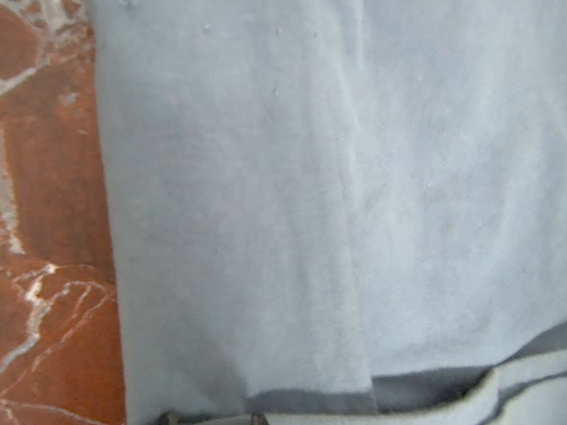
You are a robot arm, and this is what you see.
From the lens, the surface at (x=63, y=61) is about 8.3 centimeters away.
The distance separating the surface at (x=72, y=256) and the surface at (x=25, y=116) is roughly 3.7 centimeters.
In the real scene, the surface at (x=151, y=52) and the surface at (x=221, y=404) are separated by 9.1 centimeters, point to point.
